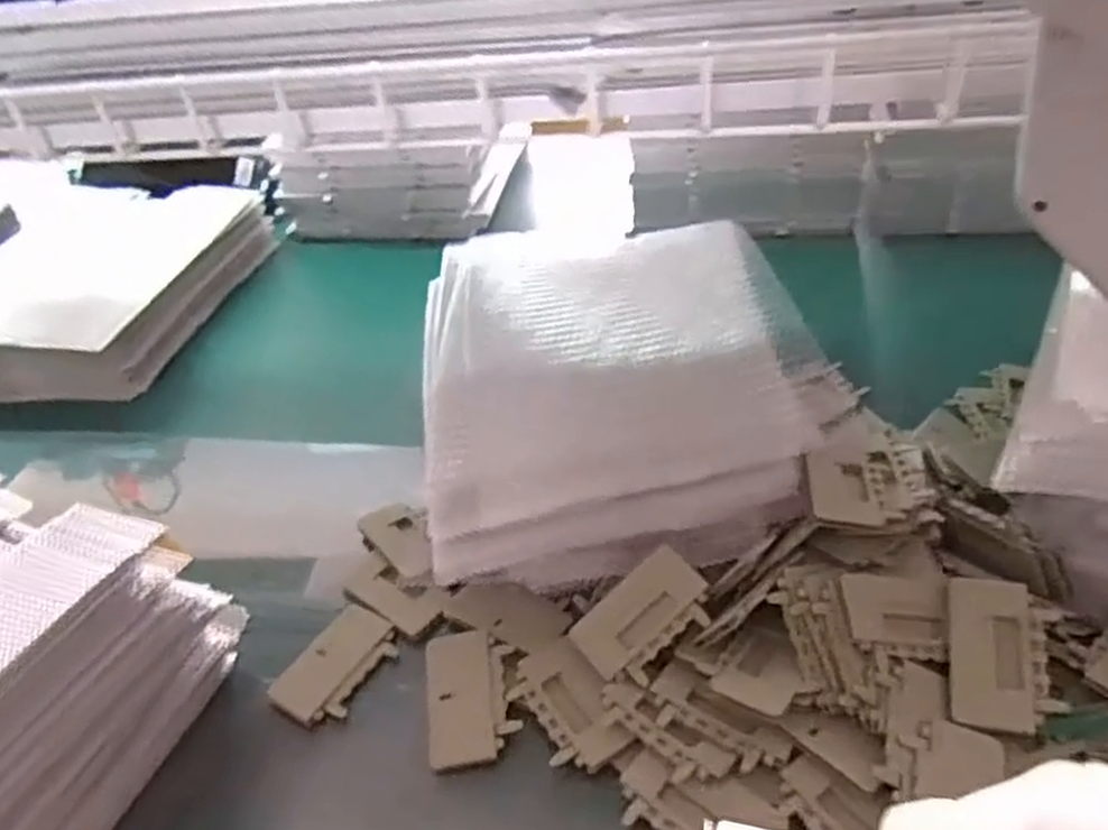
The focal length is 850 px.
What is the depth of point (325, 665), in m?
0.57
